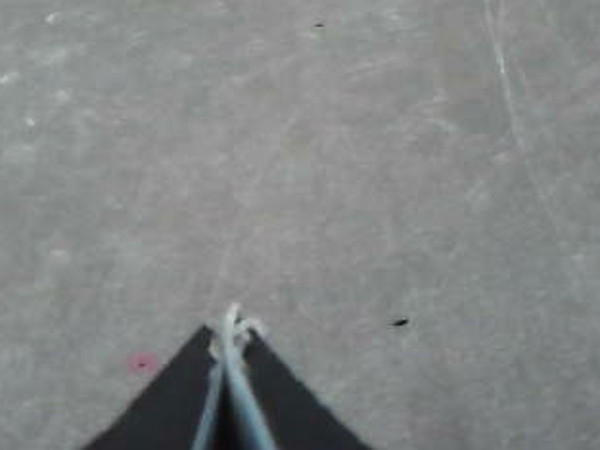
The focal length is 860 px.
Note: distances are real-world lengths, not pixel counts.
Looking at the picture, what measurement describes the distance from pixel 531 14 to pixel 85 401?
31.1 cm

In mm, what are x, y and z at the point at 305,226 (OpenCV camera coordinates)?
(2, 1, 347)

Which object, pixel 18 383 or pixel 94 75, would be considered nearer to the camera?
pixel 18 383

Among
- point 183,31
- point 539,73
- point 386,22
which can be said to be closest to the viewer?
point 539,73

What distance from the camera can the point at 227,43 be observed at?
493 millimetres

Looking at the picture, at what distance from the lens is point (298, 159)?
15.20 inches

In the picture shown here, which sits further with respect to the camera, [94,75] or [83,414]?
[94,75]

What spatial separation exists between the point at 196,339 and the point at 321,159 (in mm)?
268

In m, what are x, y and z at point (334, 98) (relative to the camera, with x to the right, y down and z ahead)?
(0.017, -0.062, 0.425)

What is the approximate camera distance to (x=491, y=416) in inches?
10.40

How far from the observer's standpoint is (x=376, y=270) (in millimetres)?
321

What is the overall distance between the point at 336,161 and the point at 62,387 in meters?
0.15

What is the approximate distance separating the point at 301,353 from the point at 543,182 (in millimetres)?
125

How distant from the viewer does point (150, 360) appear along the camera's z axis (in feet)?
0.99

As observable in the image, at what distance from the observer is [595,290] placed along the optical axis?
299 mm

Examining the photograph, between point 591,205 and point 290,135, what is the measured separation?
0.14 metres

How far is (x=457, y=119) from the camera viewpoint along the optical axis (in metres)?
0.39

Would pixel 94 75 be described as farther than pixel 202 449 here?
Yes

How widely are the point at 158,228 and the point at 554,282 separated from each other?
15.7cm

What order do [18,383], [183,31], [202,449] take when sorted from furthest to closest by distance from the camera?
[183,31] → [18,383] → [202,449]

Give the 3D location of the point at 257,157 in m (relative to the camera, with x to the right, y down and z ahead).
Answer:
(-0.019, -0.031, 0.392)

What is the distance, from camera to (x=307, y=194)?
0.36 meters

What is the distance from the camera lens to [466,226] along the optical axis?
33.4cm
